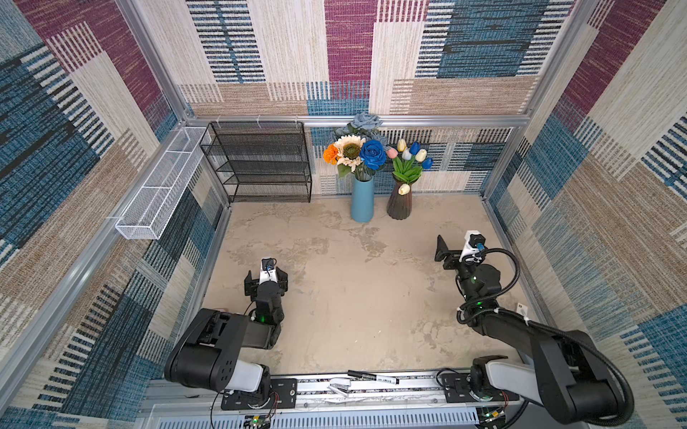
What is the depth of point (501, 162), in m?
1.128
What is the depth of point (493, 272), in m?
0.664
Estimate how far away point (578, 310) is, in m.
0.797
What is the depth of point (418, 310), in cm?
90.4
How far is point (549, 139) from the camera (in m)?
0.896
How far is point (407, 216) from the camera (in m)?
1.139
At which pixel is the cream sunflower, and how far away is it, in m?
(349, 151), 0.780 m
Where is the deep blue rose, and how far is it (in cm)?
(374, 153), 70.6 cm
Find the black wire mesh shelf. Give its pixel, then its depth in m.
(261, 162), 1.130 m
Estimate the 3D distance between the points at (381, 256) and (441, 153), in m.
0.502
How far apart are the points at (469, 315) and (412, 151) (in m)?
0.553
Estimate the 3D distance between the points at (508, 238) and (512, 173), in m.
0.269
